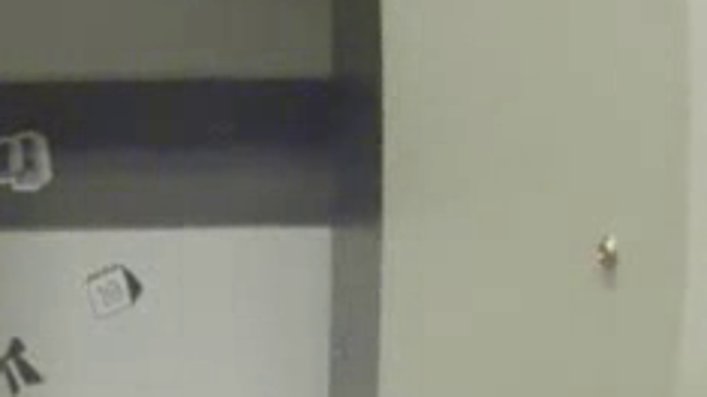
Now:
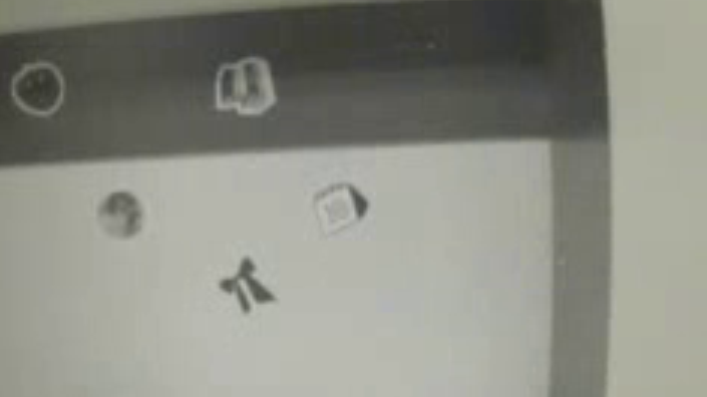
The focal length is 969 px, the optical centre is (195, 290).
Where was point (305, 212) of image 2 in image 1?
[77, 293]
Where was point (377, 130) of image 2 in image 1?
[153, 212]
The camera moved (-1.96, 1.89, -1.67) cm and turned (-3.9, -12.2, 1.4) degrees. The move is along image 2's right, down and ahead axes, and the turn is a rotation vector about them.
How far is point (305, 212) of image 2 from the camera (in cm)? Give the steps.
Same point in image 1: (77, 293)
Lens distortion: too large to triangulate
Depth ≈ 74.2 cm
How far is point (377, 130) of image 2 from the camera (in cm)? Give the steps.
Same point in image 1: (153, 212)
Lens distortion: too large to triangulate
Depth ≈ 71.4 cm
